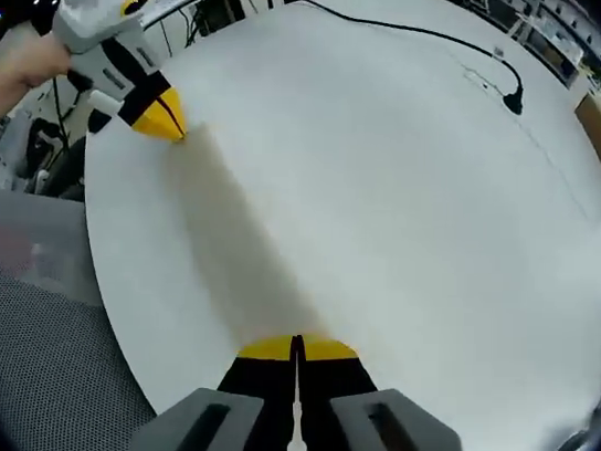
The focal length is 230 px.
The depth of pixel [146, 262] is 8 inches.
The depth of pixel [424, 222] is 7 inches.
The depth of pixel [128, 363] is 6 inches.
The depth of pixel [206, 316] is 7 inches.
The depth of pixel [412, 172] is 8 inches.
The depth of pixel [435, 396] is 5 inches.
